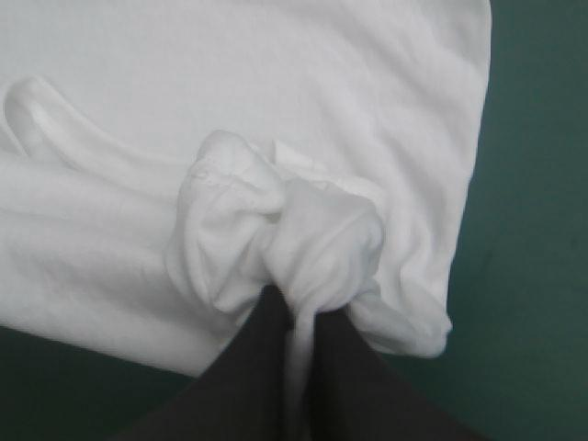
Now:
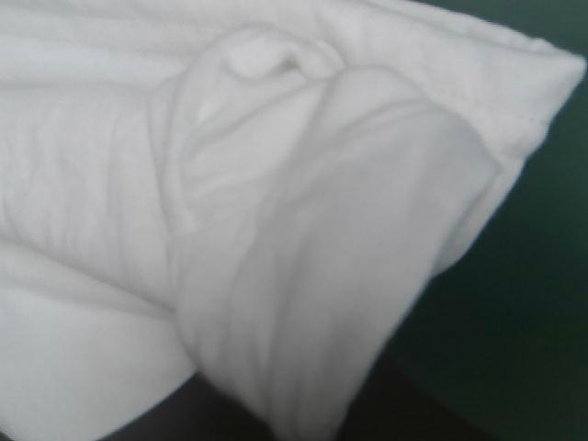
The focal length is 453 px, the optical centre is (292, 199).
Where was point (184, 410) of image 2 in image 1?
on the gripper
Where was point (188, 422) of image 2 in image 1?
on the gripper
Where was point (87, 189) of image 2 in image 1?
[252, 36]
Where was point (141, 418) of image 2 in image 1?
on the gripper
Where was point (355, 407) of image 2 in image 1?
on the gripper
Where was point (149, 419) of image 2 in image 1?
on the gripper
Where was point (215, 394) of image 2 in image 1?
on the gripper
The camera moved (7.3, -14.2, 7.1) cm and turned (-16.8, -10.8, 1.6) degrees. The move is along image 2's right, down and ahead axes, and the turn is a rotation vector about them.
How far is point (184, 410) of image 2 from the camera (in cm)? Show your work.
In image 1: it moves with the camera, so can't triangulate
Estimated depth ~ 6.6 cm
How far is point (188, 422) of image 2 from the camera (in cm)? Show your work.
In image 1: it moves with the camera, so can't triangulate
Estimated depth ~ 6.2 cm
